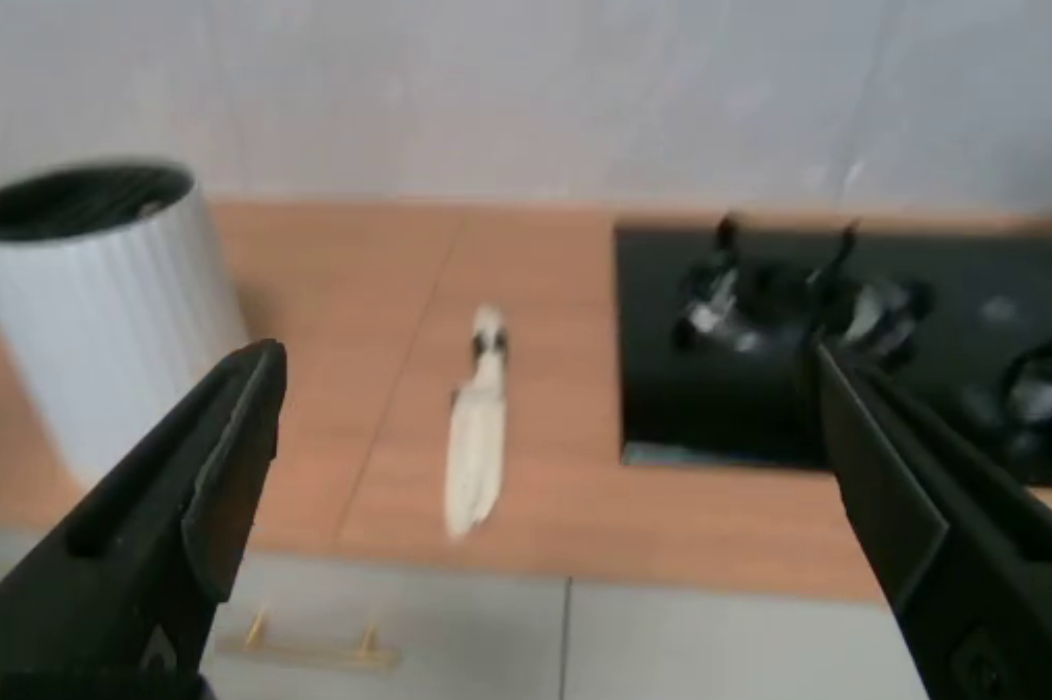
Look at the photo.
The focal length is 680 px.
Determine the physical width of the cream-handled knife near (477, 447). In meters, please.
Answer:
0.040 m
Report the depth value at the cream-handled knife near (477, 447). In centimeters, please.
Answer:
50.1 cm
